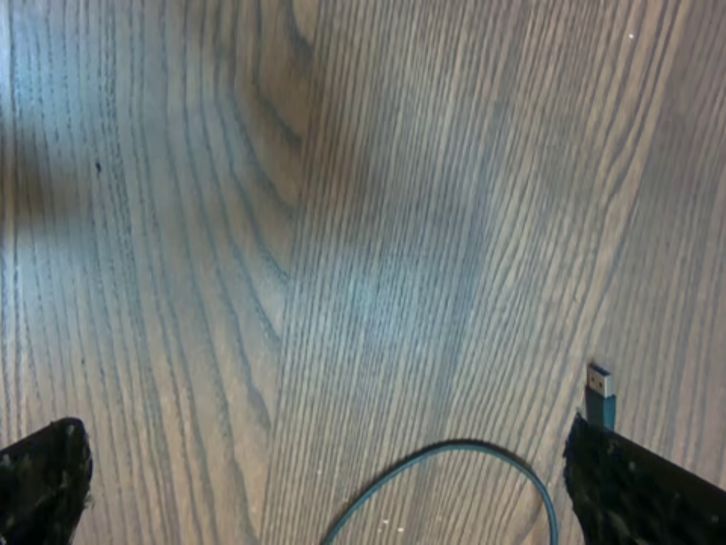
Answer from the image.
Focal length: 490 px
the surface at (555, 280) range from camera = 25.1cm
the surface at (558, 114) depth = 22.9cm
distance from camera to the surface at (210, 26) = 19.8cm
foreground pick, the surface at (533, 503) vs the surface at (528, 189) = the surface at (528, 189)
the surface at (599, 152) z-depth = 23.7cm
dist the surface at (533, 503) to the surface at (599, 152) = 19.5cm
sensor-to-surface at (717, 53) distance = 23.3cm
